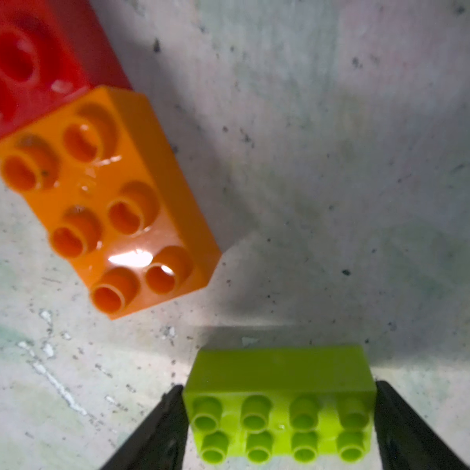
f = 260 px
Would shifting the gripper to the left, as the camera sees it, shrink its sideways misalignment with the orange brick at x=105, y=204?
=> Yes
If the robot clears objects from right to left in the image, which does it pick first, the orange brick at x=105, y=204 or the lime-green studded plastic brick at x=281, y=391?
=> The lime-green studded plastic brick
